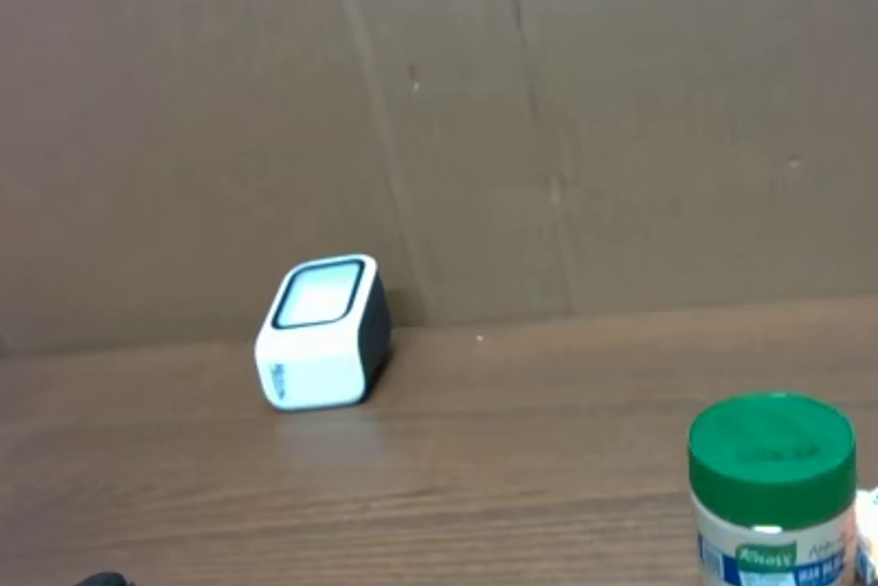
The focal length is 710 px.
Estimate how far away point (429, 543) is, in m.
0.401
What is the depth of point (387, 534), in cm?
41.4
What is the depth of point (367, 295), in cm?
58.5
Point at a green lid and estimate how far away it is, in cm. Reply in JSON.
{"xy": [771, 446], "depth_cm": 28.2}
